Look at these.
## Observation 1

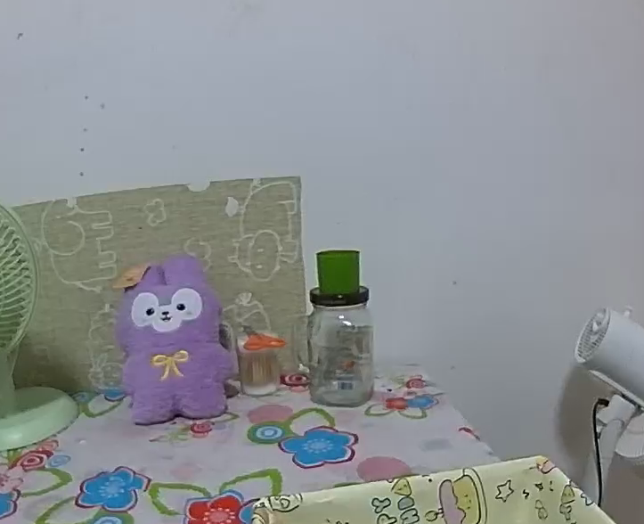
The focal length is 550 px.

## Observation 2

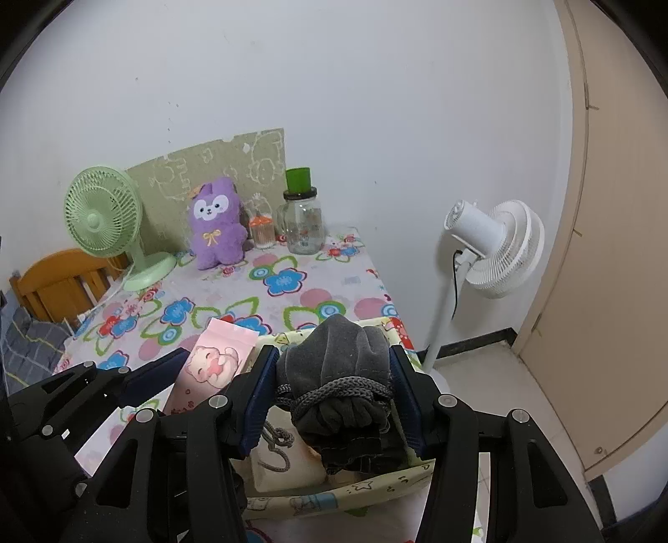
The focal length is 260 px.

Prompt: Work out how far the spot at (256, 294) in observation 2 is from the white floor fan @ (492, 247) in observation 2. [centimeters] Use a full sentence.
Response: Going straight from the spot at (256, 294) in observation 2 to the white floor fan @ (492, 247) in observation 2 covers 56.7cm.

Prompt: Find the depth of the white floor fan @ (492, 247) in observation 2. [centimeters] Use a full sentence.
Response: The estimated depth of the white floor fan @ (492, 247) in observation 2 from the camera is 55.7cm.

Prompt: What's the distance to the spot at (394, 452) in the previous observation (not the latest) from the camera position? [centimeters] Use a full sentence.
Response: In camera coordinates, the spot at (394, 452) in the previous observation (not the latest) has a depth of 53.2cm.

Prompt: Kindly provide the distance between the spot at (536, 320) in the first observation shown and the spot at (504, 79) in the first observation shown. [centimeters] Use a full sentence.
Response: The spot at (536, 320) in the first observation shown and the spot at (504, 79) in the first observation shown sit about 38.2cm from each other.

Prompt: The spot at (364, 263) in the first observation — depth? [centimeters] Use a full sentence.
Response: The spot at (364, 263) in the first observation is at a depth of 78.7cm.

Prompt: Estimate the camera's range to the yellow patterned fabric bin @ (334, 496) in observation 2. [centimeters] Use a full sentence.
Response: The z-distance from the camera to the yellow patterned fabric bin @ (334, 496) in observation 2 is 11.4cm.

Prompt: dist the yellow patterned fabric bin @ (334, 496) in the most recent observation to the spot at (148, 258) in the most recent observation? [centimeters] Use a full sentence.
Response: A straight line from the yellow patterned fabric bin @ (334, 496) in the most recent observation to the spot at (148, 258) in the most recent observation would be 70.6cm long.

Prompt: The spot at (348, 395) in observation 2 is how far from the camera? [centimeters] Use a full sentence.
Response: From where the picture was taken, the spot at (348, 395) in observation 2 is about 8.2cm away.

